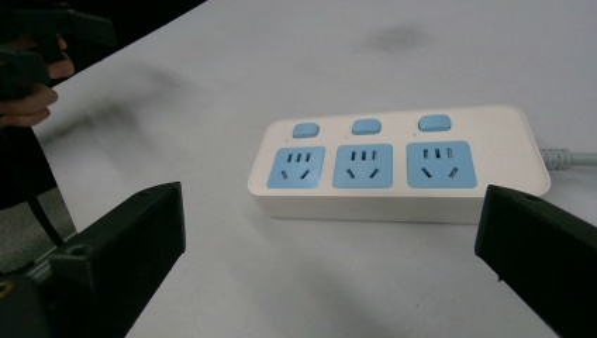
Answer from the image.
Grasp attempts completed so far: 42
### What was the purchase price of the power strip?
The price of the power strip cannot be determined from the photograph.

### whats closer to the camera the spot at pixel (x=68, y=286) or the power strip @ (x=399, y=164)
The spot at pixel (x=68, y=286) is closest.

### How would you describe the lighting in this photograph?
Rather dim, with soft shadows.

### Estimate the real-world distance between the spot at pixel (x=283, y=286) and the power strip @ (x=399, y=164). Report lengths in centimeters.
About 9.9cm apart.

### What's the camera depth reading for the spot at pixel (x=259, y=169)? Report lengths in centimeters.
About 20.6cm from the camera.

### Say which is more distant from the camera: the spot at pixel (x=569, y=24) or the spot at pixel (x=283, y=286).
Probably the spot at pixel (x=569, y=24).

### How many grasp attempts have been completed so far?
A total of 42 grasp attempts have been completed so far.

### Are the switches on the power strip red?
No, they are light blue.

